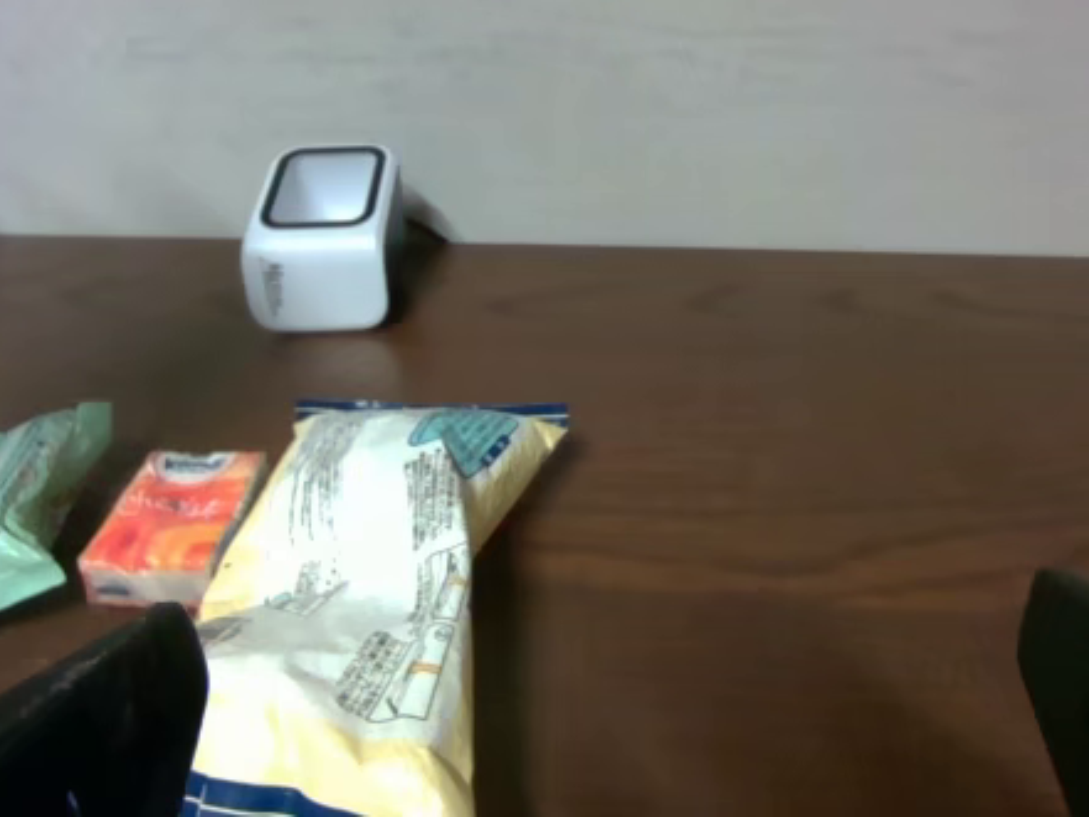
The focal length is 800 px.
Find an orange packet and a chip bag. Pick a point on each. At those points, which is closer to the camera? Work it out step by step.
Orange packet: at (146, 559), depth ≈ 30.2 cm
Chip bag: at (334, 610), depth ≈ 26.2 cm
Compare the depths: 26.2 < 30.2
Closer: chip bag
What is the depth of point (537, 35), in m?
0.544
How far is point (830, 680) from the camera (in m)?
0.282
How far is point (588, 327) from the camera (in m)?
0.507
